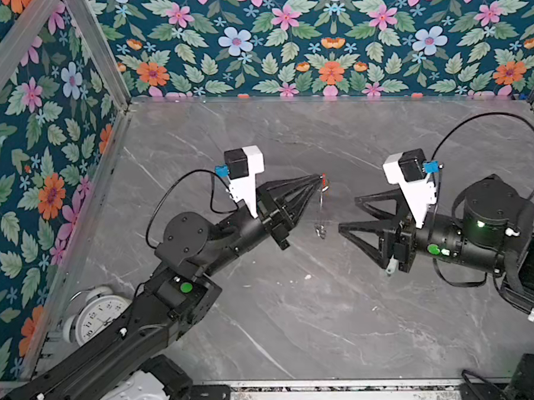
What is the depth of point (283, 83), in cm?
123.5
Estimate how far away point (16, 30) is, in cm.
80.5
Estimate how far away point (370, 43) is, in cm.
113.1
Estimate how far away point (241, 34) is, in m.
1.109
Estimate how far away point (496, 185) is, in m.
0.486
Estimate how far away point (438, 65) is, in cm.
118.8
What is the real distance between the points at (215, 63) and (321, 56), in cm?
28.6
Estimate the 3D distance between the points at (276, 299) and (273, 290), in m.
0.022
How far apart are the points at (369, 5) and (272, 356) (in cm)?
79.6
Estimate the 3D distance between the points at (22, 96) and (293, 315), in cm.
69.2
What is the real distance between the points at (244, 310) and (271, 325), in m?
0.064
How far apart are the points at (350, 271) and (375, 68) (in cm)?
55.6
